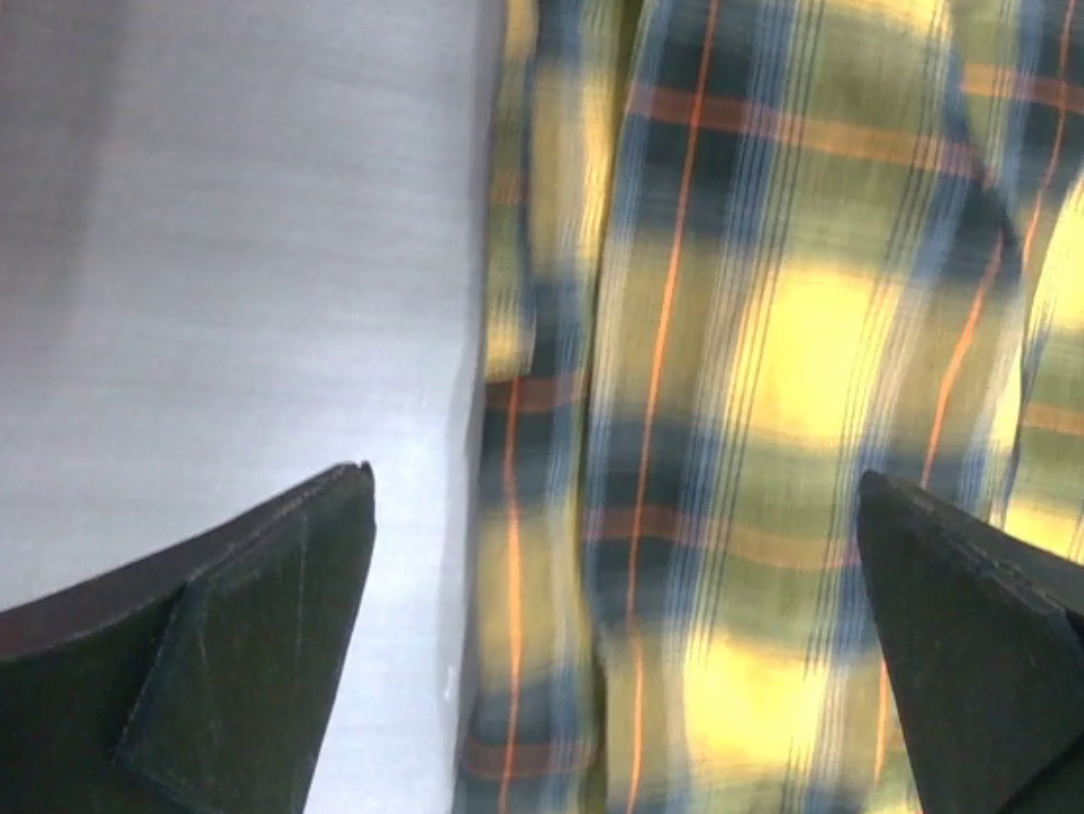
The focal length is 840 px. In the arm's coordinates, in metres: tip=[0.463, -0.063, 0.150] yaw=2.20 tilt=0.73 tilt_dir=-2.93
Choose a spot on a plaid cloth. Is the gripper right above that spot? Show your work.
Plaid cloth: at (859, 166)
Where the gripper would land: (488, 359)
Error right in the image ≈ 0.113 m
Error up in the image ≈ 0.058 m
Image right, in the arm's axes = (cos(yaw), sin(yaw)) = (cos(2.20), sin(2.20)) = (-0.589, 0.808)
Image up, in the arm's axes = (-sin(yaw), cos(yaw)) = (-0.808, -0.589)
Move = error right * image right + error up * image up = 0.113 * (-0.589, 0.808) + 0.058 * (-0.808, -0.589) = (-0.113, 0.057) m
Target = tip + move = (0.463, -0.063) + (-0.113, 0.057) = (0.350, -0.006) m
Distance to move = sqrt((-0.113)^2 + 0.057^2) = 0.127 m
Lined up (within 0.02 m)? 0.127 >= 0.02, so no
